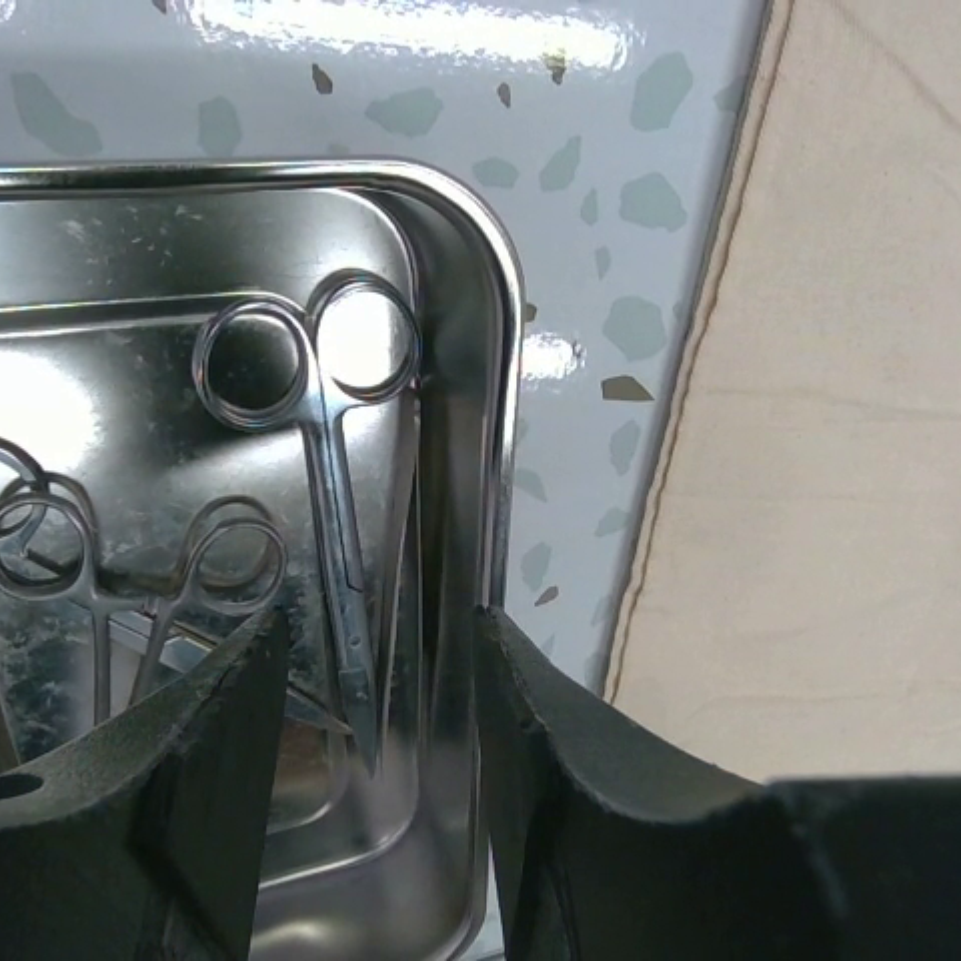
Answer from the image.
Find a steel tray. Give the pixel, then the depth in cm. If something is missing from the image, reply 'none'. (507, 379), 15.8 cm
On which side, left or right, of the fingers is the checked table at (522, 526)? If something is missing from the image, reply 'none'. none
